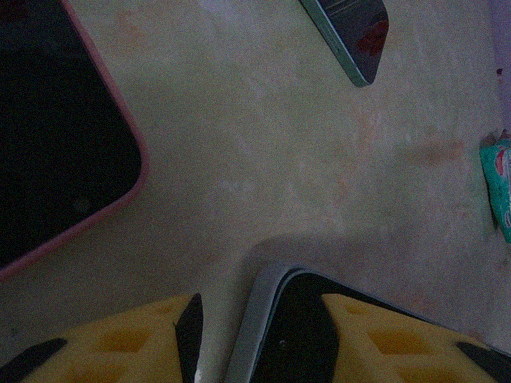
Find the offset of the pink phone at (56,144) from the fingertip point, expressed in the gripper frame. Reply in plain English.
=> In gripper coordinates, the offset from the fingertips to the pink phone at (56,144) is 0.046 meters left, 0.047 meters up and 0.003 meters back.
